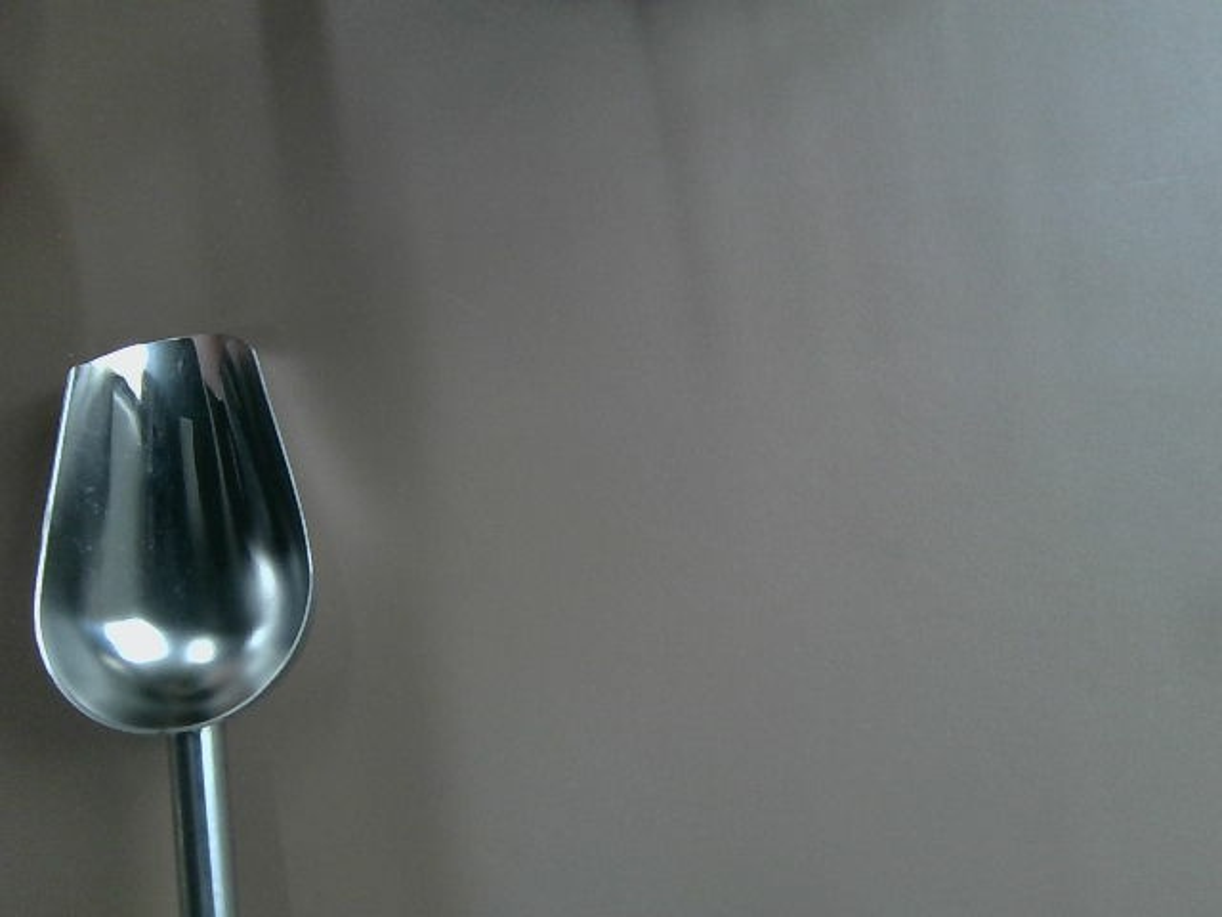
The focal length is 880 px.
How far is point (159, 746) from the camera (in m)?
0.349
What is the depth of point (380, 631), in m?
0.354
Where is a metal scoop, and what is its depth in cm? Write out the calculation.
Pixel: (176, 577)
Edge pixels: (36, 606), (301, 636)
Size in the image = sqrt((301 - 36)^2 + (636 - 606)^2) = 267 px
True size ≈ 9.4 cm
Distance = focal length * true size / size in the image = 880 * 9.4 / 267 = 31.0 cm
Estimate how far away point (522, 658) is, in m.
0.357
